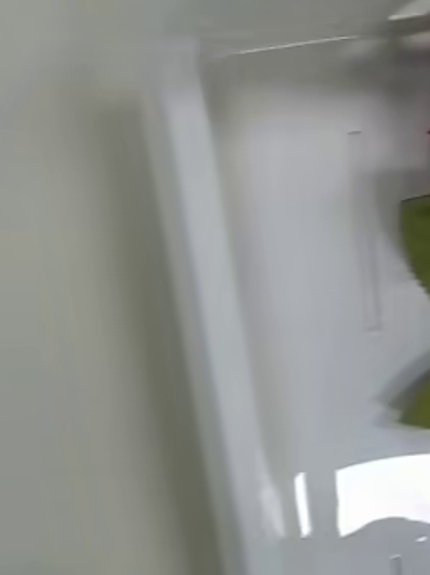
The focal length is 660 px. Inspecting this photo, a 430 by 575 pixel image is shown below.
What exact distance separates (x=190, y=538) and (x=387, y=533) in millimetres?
85

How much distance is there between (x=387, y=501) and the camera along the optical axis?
27.4 cm

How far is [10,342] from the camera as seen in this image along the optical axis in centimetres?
23.6

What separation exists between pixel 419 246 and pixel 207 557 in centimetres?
15.2

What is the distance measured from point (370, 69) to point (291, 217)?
0.06m

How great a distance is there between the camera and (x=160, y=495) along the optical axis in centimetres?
25.9

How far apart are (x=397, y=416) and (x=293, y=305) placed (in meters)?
0.07

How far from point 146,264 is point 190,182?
0.122ft

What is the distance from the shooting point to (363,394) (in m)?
0.26

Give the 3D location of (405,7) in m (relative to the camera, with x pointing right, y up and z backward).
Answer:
(0.065, 0.094, -0.230)

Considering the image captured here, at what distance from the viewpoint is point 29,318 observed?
0.773ft

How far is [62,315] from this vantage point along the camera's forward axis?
0.24 m

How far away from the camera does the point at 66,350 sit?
241mm

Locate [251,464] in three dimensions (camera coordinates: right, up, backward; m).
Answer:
(0.014, -0.068, -0.248)

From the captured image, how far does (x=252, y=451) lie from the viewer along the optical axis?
0.811 ft

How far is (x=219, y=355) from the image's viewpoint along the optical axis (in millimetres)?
239

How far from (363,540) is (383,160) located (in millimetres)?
157

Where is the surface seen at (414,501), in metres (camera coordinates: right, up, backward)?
(0.086, -0.092, -0.277)
